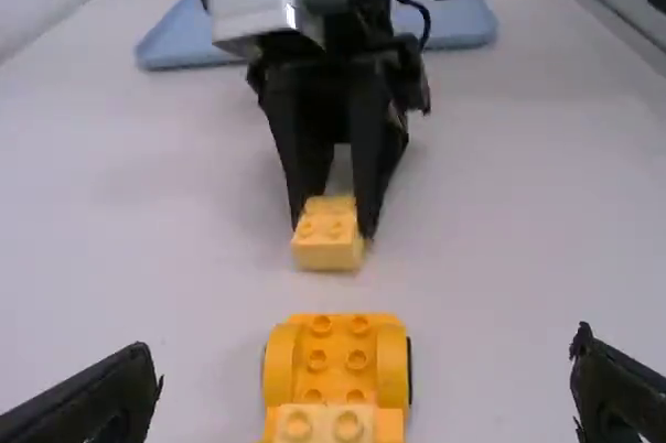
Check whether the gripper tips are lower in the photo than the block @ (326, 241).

yes

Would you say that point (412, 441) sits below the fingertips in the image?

yes

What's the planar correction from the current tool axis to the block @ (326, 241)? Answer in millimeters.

left 19 millimeters; down 40 millimeters

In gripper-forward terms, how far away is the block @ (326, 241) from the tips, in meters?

0.120 meters

